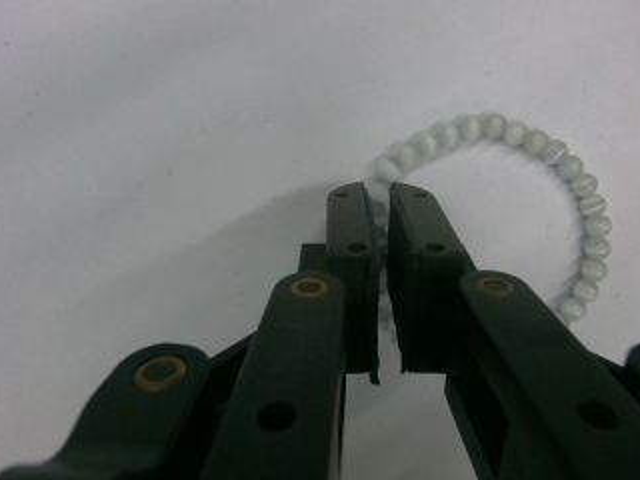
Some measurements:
From where this photo was taken, how far away is point (x=13, y=407) (m)?
Answer: 0.117 m
Distance, point (x=607, y=189) to point (x=55, y=59) (m)?
Answer: 0.147 m
Would you say point (x=607, y=189) or point (x=235, y=411) is farther from the camera?
Answer: point (x=607, y=189)
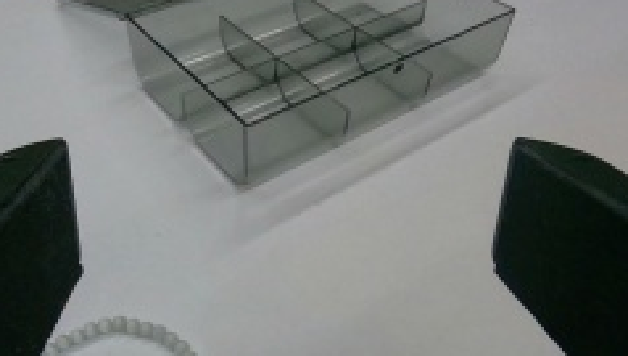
From where this photo was taken, how far away is point (x=3, y=75) (m)?
Answer: 0.348 m
Distance, point (x=254, y=315) to point (x=222, y=238) (m)?
Answer: 0.044 m
Would you say point (x=439, y=59) or point (x=573, y=170) is farther from the camera?
Answer: point (x=439, y=59)
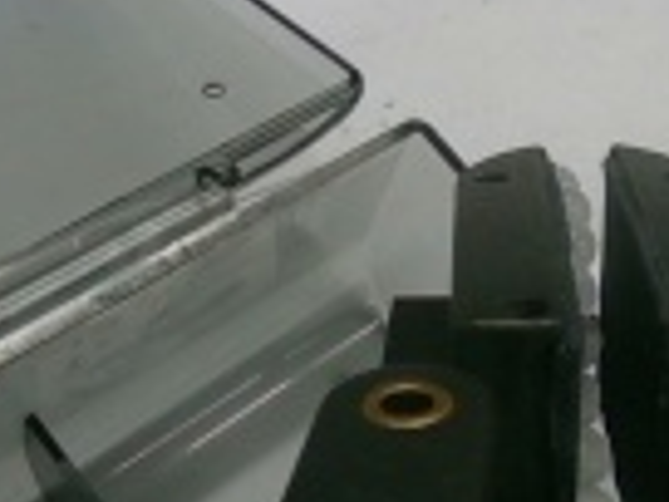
From where this photo was taken, how far away is point (x=322, y=499) (m)?
Answer: 0.068 m
Distance, point (x=563, y=125) to point (x=479, y=470) (m)?
Answer: 0.161 m
Would you say point (x=105, y=302) or point (x=2, y=41) is farther from the camera?
Answer: point (x=2, y=41)
